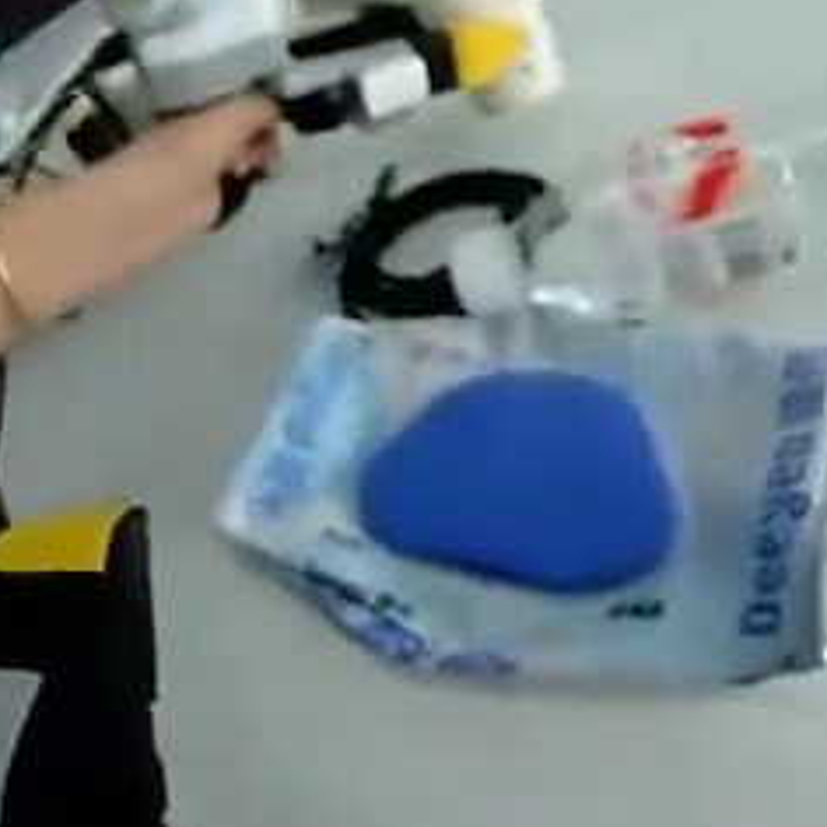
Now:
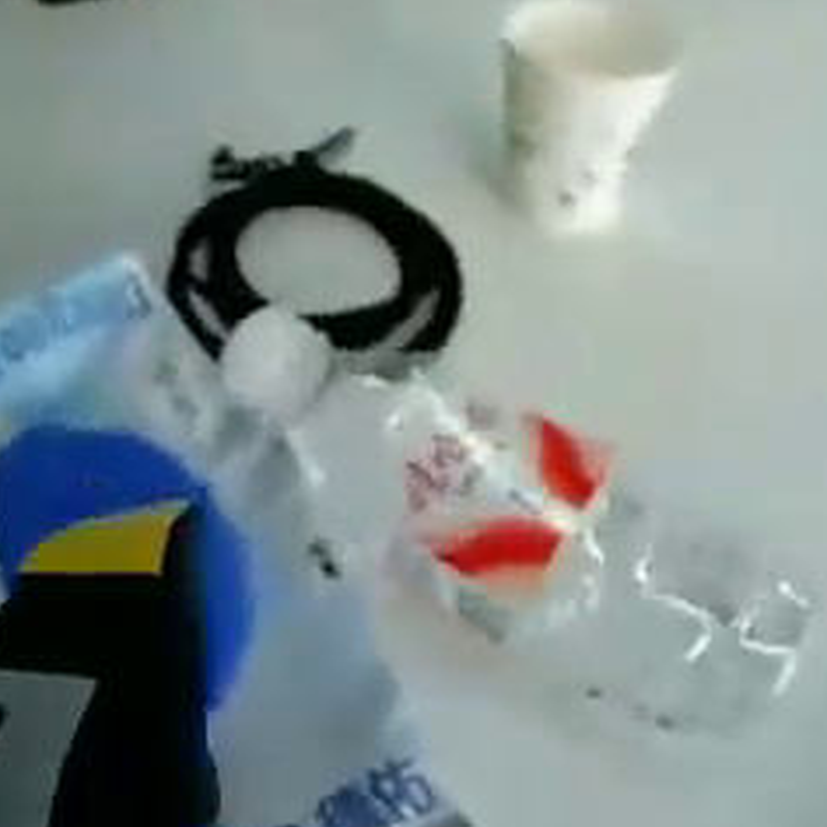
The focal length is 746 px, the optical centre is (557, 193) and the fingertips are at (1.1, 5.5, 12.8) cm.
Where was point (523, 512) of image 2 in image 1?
[702, 153]
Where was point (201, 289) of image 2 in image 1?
[395, 294]
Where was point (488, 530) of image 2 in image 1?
[696, 174]
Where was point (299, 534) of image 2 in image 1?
[602, 330]
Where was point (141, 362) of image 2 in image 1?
[398, 364]
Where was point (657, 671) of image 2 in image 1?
out of view
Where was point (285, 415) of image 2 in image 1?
[522, 291]
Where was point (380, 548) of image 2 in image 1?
[650, 292]
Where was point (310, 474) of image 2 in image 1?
[571, 303]
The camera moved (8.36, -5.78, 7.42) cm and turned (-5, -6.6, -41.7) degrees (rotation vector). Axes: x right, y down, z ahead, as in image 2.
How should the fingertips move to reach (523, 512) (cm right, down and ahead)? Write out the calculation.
In image 1: (702, 153)
Lens distortion: significant, but it mostly cancels in the depth
Corrected for the turn = (702, 153) rotated by (5, 6.6, 41.7) degrees = (799, 232)
Shift in y = 232 − 512 = -280 px
Pixels from centre = 232 − 193 = 39 px
Depth = (focal length × move down − pixels from centre × move ahead) / shift = (746 × (-5.78) − 39 × 7.42) / (-280) = (-4311.88 − 289.38) / (-280) = -4601.26 / (-280) = 16.4 cm
Right of the camera ≈ -0.8 cm
Down from the camera ≈ 7.5 cm
Offset = (right, down, depth) − fingertips = (-0.8, 7.5, 16.4) − (1.1, 5.5, 12.8) = (-1.9, 2.0, 3.6) cm
Between the fingers? no
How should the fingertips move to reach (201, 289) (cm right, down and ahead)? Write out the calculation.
In image 1: (395, 294)
Lens distortion: too large to triangulate
Depth ≈ 24.3 cm
Right of the camera ≈ -12.7 cm
Down from the camera ≈ 3.4 cm
Offset = (right, down, depth) − fingertips = (-12.7, 3.4, 24.3) − (1.1, 5.5, 12.8) = (-13.8, -2.1, 11.5) cm
Between the fingers? no
